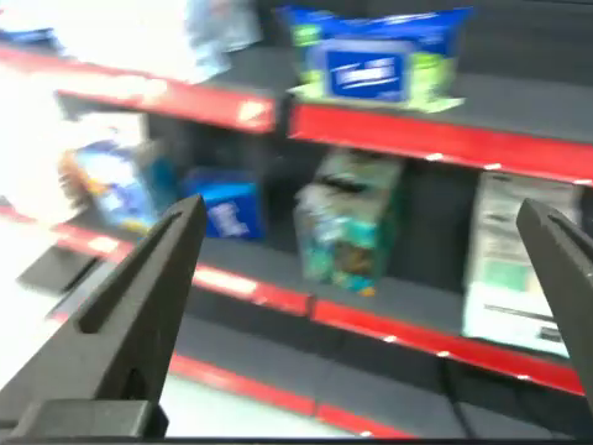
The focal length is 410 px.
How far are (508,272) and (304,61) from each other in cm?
48.4

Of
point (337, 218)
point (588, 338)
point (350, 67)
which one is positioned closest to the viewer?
point (588, 338)

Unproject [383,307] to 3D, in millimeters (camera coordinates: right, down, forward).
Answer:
(158, 152, 721)

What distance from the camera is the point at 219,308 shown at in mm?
1180

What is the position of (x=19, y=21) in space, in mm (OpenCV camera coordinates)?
(-426, -311, 677)

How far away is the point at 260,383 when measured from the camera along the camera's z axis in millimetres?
1004

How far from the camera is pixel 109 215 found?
3.205 ft

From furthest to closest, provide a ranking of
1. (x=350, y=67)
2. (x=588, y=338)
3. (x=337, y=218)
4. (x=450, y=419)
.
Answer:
(x=450, y=419)
(x=337, y=218)
(x=350, y=67)
(x=588, y=338)

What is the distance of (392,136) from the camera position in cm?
46.2

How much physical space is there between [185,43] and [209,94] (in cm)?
6.3

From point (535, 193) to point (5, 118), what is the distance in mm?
1039

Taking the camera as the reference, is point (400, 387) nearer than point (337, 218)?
No

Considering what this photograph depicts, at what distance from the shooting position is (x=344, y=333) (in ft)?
3.54

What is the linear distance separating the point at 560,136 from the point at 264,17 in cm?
51.9

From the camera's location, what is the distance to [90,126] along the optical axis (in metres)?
0.85

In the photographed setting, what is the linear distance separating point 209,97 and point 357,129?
197 mm

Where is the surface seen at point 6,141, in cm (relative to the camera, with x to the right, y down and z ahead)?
(-59.2, -16.6, 89.7)

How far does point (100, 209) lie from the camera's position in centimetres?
99.6

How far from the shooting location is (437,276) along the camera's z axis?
0.77m

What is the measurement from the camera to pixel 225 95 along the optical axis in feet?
1.72

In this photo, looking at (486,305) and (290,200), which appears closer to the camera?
(486,305)

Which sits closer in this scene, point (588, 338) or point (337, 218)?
point (588, 338)

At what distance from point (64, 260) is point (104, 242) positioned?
77.2 centimetres
